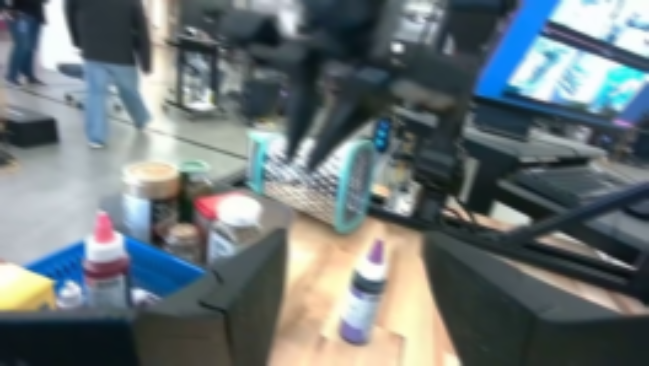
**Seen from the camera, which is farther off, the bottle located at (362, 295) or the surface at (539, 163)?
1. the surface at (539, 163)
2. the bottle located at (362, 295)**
1.

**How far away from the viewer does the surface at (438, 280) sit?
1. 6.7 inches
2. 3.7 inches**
2.

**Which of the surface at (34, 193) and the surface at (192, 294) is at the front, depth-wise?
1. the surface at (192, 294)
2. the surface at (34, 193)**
1.

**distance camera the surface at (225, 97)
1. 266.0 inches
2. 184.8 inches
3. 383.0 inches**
2.

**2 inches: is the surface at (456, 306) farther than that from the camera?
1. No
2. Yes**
2.

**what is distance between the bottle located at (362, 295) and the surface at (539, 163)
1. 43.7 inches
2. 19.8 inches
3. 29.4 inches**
3.

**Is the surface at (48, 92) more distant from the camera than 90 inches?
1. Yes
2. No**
1.

